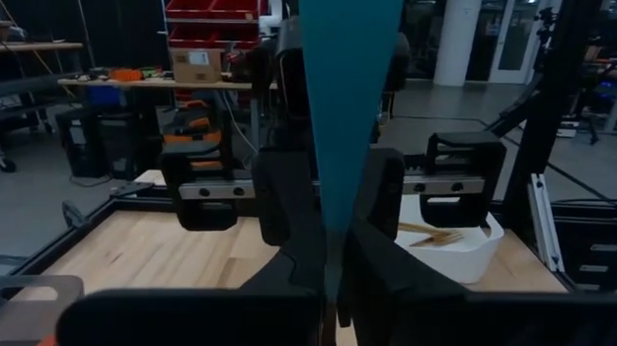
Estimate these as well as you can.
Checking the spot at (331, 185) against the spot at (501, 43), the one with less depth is the spot at (331, 185).
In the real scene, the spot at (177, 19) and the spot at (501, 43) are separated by 4743mm, point to point.
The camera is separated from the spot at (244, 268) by 456mm.
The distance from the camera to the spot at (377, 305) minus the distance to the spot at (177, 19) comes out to -3494mm.
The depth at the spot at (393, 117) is 4338mm.
